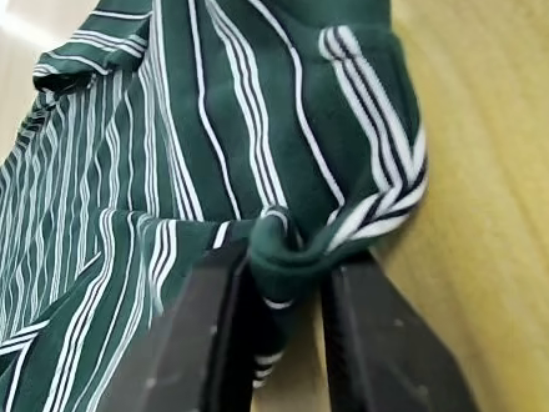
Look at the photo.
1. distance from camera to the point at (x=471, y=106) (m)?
Around 0.089m.
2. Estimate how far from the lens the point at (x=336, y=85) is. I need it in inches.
3.8in from the camera.
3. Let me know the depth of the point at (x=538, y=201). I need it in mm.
Maybe 77mm.
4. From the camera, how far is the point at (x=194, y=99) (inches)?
6.2in or so.
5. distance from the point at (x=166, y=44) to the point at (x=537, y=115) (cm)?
I get 16.8cm.
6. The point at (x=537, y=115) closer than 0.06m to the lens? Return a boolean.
False
